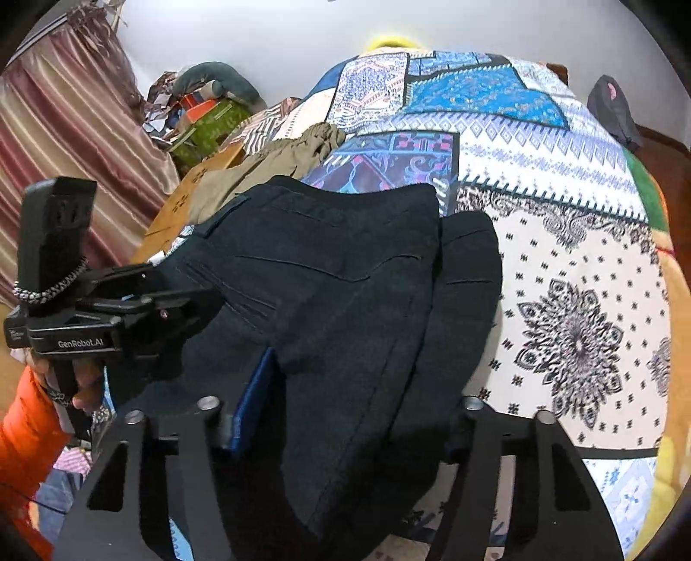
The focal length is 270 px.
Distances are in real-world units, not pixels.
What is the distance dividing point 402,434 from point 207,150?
5.670 feet

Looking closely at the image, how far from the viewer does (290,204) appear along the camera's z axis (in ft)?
0.588

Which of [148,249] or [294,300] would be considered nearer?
[294,300]

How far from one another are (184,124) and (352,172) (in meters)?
1.565

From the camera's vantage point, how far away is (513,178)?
0.198 m

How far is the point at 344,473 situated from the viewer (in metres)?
0.080

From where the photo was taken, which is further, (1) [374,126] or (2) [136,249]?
(2) [136,249]

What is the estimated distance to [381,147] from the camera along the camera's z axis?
25.7 cm

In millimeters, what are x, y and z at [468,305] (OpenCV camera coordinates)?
(61, 9, 115)

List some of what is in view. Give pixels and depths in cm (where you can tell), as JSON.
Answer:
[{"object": "wooden headboard", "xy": [167, 215], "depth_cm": 73.0}, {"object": "dark bag", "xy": [613, 107]}]

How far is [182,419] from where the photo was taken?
0.063 m

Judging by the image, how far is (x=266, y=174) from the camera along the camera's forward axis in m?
0.397

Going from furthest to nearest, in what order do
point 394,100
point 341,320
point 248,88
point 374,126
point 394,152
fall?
1. point 248,88
2. point 394,100
3. point 374,126
4. point 394,152
5. point 341,320

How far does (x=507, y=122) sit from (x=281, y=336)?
316 millimetres

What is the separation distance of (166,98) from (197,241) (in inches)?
75.50

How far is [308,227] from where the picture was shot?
6.57 inches

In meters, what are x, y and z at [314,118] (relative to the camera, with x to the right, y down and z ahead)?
(-0.051, -0.371, 0.499)

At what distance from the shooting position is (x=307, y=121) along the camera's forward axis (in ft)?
1.656
